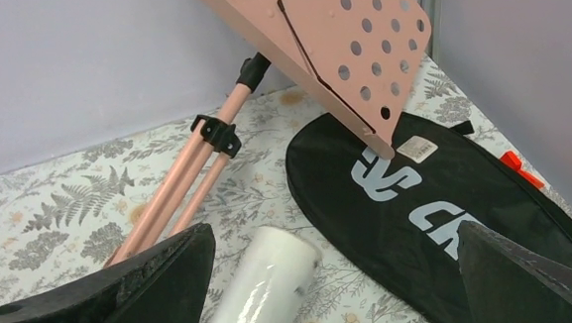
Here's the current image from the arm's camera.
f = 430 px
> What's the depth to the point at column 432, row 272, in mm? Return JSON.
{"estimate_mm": 429}
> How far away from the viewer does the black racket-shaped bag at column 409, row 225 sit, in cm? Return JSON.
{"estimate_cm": 47.6}
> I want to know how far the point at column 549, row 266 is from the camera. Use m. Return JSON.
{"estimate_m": 0.094}
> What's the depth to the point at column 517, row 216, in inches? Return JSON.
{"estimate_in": 17.0}
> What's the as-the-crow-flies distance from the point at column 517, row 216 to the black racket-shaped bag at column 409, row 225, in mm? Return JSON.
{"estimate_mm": 117}
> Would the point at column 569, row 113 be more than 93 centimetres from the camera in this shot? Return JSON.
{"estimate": false}
